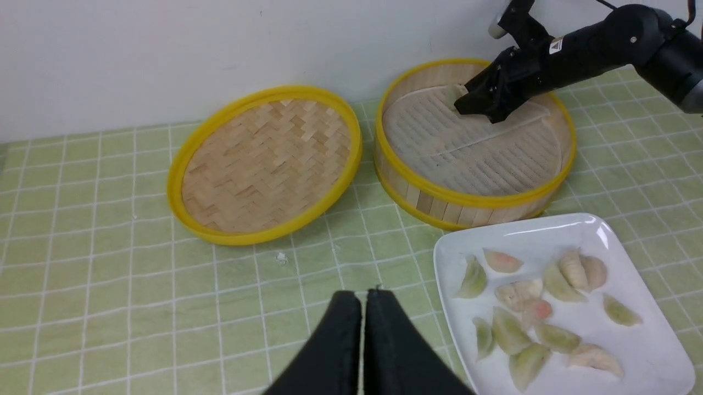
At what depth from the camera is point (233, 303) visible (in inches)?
22.45

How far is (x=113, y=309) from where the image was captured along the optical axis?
56.1cm

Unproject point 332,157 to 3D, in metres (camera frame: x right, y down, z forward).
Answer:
(-0.027, -0.059, 0.626)

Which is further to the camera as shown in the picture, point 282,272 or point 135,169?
point 135,169

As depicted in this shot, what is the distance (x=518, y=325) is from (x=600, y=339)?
0.090 m

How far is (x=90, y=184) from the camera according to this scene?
665mm

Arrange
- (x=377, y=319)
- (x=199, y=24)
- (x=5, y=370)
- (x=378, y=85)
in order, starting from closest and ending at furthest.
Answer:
(x=377, y=319) < (x=5, y=370) < (x=199, y=24) < (x=378, y=85)

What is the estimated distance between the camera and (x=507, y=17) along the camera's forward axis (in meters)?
0.577

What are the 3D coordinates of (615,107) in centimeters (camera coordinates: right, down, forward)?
(41.5, -15.3, 78.9)

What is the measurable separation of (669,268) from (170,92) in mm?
689

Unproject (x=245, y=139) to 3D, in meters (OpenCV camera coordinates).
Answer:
(-0.153, -0.092, 0.701)

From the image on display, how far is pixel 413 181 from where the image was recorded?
23.57 inches

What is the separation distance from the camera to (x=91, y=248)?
0.607m

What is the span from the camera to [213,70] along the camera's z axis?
2.223 ft

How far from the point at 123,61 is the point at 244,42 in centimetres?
15.6

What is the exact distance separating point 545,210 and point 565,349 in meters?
0.193

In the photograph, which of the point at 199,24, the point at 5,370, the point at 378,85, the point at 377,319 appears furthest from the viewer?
the point at 378,85

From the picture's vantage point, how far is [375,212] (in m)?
0.650

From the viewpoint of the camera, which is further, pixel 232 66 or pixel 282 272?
pixel 232 66

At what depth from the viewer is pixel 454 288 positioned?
57.7 centimetres

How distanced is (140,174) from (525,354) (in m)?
0.533

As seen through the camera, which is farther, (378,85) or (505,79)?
(378,85)

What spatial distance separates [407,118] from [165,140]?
0.349 metres
